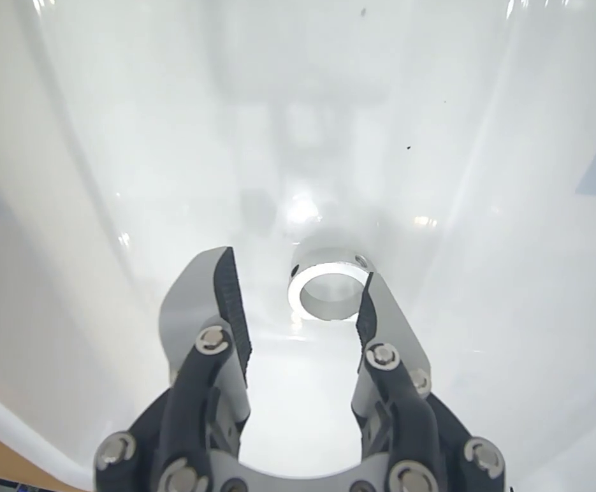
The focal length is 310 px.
quick q: the metal collar at (327, 260) under 7 cm from the cam?
no
Compare the point at (124, 366) with the point at (480, 208): which one is closer to the camera?
point at (480, 208)
What distance separates the point at (114, 454) from the camera in cm? Roughly is fine. Just the number.
6
camera to the point at (151, 475) distance pls
Report lengths in cm. Roughly is fine. Just the number.
6
I want to know how far the point at (533, 127) is from the camera. Report lengths in cm. Roughly is fine. Just the number.
12
Say whether the point at (180, 26) is located less than 20 cm from the camera that shot this.
yes
